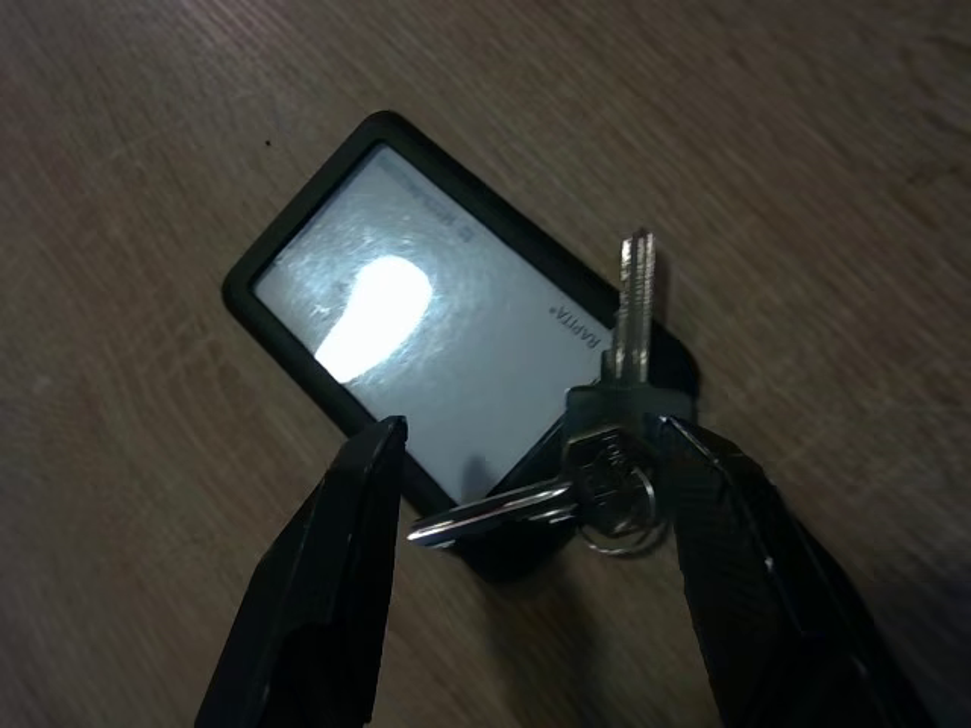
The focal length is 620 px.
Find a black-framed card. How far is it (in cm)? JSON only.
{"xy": [380, 326], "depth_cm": 15.1}
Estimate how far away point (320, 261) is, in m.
0.16
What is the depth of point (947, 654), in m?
0.11
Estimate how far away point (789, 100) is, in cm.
13.5
